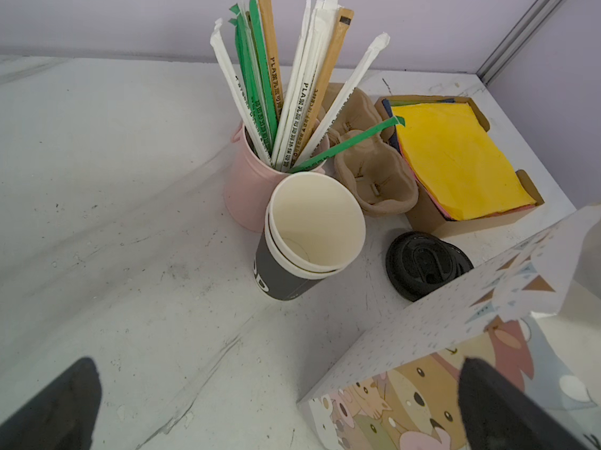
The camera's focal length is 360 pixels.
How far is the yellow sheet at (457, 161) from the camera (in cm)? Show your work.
Actual size ≈ 19.0 cm
Edges: (417, 104), (493, 213)
Size in pixels = √((493 - 417)² + (213 - 104)²) = 133 px
Depth = focal length × actual size / size in pixels = 360 × 19.0 / 133 = 51.4 cm
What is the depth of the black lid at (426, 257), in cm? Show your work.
Actual size ≈ 9.0 cm
Edges: (389, 279), (449, 244)
Size in pixels = √((449 - 389)² + (279 - 244)²) = 69 px
Depth = focal length × actual size / size in pixels = 360 × 9.0 / 69 = 47.0 cm
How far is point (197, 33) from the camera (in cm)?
55.4
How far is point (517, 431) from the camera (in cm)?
7.6
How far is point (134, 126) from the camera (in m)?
0.457
